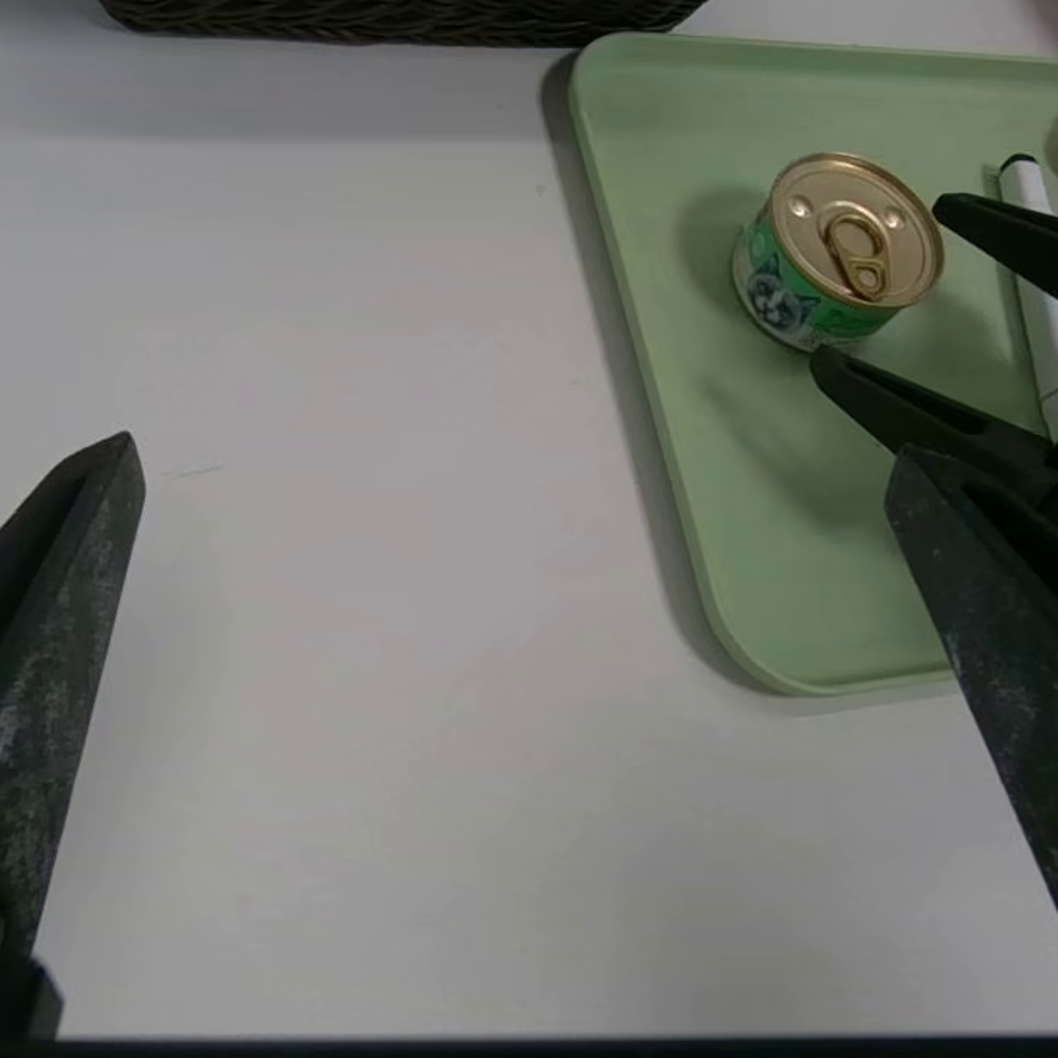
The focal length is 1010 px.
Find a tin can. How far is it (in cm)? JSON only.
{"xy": [840, 257], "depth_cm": 34.0}
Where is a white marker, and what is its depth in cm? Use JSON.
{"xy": [1054, 327], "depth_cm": 38.2}
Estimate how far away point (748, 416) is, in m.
0.348
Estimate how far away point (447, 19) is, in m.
0.375
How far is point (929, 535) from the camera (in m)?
0.118
